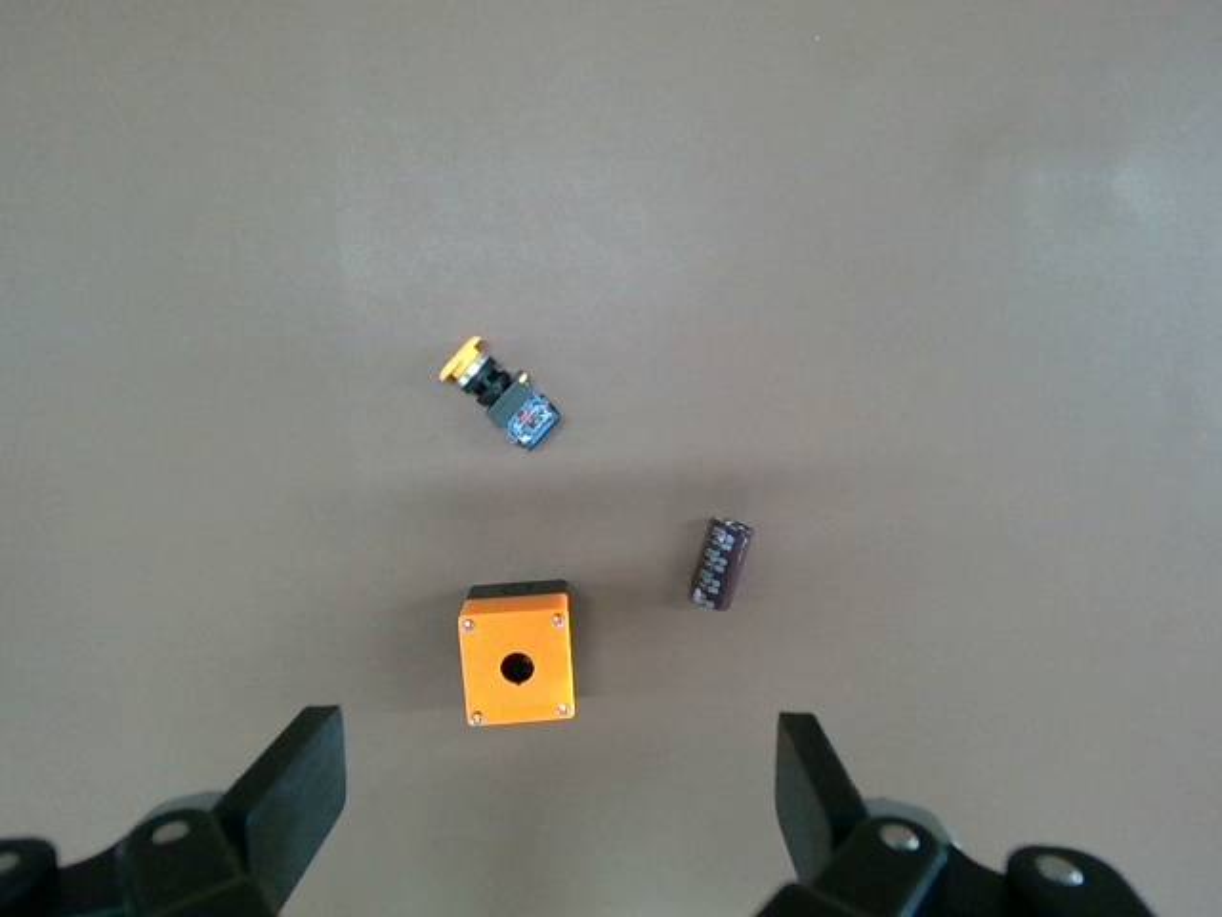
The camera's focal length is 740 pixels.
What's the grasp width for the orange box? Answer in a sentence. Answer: It measures about 7.2 cm.
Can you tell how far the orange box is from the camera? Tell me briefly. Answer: 48.3 cm from the camera.
